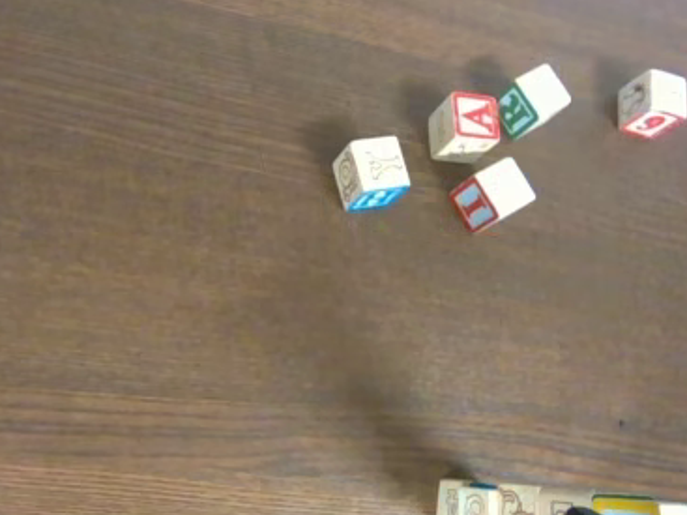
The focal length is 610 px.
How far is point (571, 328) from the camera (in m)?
0.388
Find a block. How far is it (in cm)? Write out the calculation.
Pixel: (369, 163)
Edge pixels: (361, 140), (380, 207)
Span in pixels = √((380 − 361)² + (207 − 140)²) = 70 px
Actual span ≈ 4.0 cm
Depth = focal length × actual span ÷ span in pixels = 610 × 4.0 ÷ 70 = 34.9 cm
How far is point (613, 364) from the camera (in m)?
0.390
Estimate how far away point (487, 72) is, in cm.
41.4
